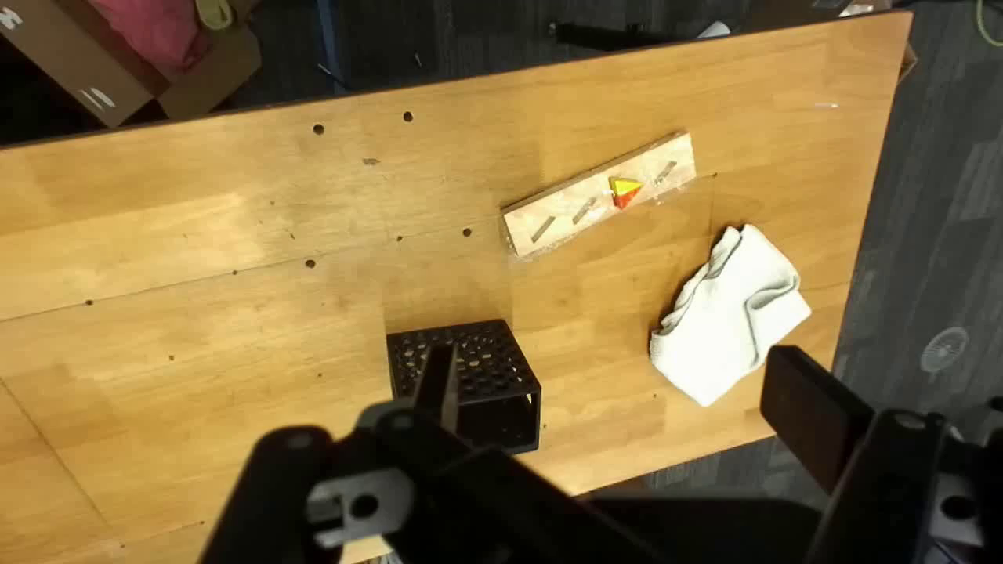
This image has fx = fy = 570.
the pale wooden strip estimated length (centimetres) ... 21.7
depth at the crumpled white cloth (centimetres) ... 73.6
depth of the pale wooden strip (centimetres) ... 59.9
